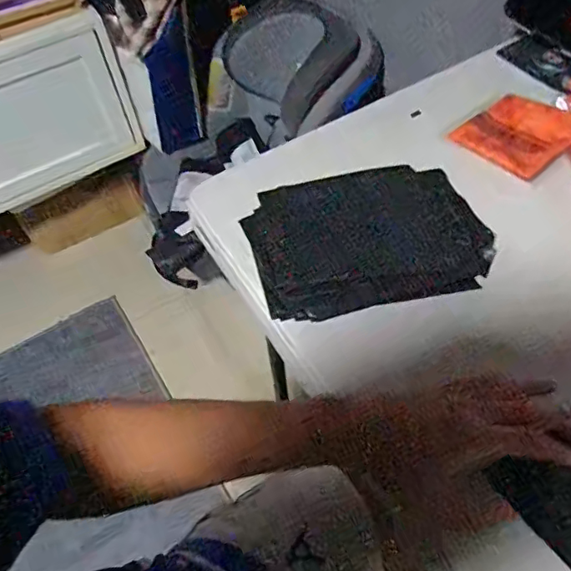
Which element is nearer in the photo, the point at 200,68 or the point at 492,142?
the point at 492,142

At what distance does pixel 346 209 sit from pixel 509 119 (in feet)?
0.833

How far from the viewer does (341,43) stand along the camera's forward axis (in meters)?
1.135

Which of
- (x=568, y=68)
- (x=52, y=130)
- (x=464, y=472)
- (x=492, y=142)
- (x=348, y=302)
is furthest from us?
(x=52, y=130)

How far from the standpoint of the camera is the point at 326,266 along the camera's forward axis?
1.884 ft

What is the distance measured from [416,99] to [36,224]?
1.194 metres

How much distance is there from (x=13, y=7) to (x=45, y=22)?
66 mm

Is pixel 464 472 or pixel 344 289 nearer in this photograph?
pixel 464 472

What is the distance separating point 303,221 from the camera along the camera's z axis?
0.592m

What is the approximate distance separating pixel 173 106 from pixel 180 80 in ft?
0.213

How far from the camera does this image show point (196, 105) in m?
1.366

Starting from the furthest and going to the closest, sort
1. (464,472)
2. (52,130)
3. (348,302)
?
(52,130) → (348,302) → (464,472)

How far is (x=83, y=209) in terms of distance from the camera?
151.7cm

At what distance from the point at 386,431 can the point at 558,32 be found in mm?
602

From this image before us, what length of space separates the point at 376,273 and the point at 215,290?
95.8 centimetres

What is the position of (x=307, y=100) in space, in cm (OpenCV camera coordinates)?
(5.1, -42.9, 126.2)

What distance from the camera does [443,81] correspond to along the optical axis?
73.5 cm

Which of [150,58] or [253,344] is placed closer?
[150,58]

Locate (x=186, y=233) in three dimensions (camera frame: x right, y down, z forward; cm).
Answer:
(-24.0, -12.7, 132.1)

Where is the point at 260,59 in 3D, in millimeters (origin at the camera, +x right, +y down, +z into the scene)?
(-60, -530, 1278)

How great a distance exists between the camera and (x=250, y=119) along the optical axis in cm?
140.9

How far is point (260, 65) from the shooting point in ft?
4.212

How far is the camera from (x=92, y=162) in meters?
1.359
